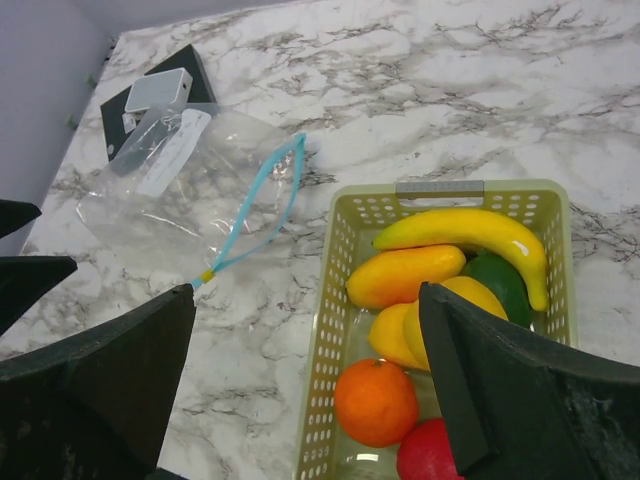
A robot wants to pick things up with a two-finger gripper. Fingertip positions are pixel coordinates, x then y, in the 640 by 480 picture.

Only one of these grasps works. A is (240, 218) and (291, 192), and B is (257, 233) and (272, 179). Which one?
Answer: A

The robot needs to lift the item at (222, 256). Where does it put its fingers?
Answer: [[256, 200], [276, 204]]

